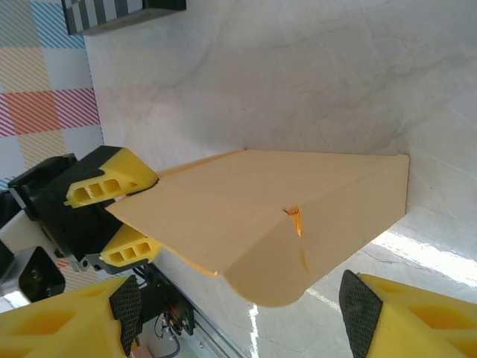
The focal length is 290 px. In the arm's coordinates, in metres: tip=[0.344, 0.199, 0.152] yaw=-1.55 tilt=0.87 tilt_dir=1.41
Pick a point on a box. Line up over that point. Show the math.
Box: pixel (283, 216)
Spot straight below the gripper: (383, 206)
Offset right in the image ≈ -0.011 m
Offset up in the image ≈ 0.011 m (measured in the arm's xy plane; from this camera angle, the point appears below the landing spot)
Image right, in the arm's axes = (cos(yaw), sin(yaw)) = (cos(-1.55), sin(-1.55)) = (0.021, -1.000)
Image up, in the arm's axes = (-sin(yaw), cos(yaw)) = (1.000, 0.021)
Move = offset right * image right + offset up * image up = -0.011 * (0.021, -1.000) + 0.011 * (1.000, 0.021) = (0.011, 0.011) m
Goal = tip + move = (0.344, 0.199) + (0.011, 0.011) = (0.355, 0.210) m
Length of the move = sqrt(0.011^2 + 0.011^2) = 0.016 m
Lined up to begin with (within 0.02 m)? 0.016 < 0.02, so yes
